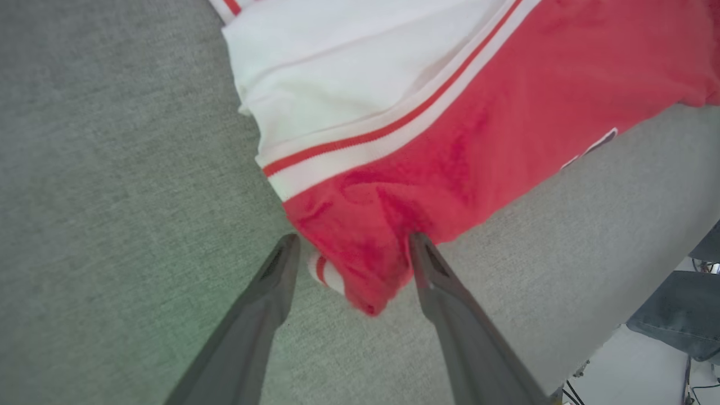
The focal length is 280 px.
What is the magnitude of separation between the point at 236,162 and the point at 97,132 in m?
0.06

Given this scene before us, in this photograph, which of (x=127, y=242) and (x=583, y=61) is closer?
(x=127, y=242)

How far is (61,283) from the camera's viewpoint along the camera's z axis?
105 mm

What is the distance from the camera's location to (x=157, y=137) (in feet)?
0.38

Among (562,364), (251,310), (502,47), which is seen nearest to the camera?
(251,310)

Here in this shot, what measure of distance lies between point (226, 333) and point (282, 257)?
29 millimetres

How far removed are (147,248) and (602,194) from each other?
284 mm

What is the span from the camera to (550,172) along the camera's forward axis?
16.2cm

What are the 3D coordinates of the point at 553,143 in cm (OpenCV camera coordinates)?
(11.7, -2.9, 16.2)

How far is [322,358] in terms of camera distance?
5.26 inches

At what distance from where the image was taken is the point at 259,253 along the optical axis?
0.12 m

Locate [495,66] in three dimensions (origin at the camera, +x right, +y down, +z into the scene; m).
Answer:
(0.071, -0.065, 0.142)

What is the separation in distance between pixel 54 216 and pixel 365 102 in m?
0.14

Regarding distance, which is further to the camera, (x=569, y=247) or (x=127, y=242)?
(x=569, y=247)

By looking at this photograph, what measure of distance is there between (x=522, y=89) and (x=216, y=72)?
160mm

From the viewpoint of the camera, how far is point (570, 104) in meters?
0.17

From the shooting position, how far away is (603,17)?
0.581ft

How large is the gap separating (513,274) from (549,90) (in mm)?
115

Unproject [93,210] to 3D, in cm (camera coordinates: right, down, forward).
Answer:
(-10.9, 0.8, 10.8)

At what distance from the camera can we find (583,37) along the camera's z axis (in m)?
0.17

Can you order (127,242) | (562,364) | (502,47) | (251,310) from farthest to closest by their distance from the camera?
1. (562,364)
2. (502,47)
3. (127,242)
4. (251,310)

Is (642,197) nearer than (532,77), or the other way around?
(532,77)

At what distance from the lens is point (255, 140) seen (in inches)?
4.96
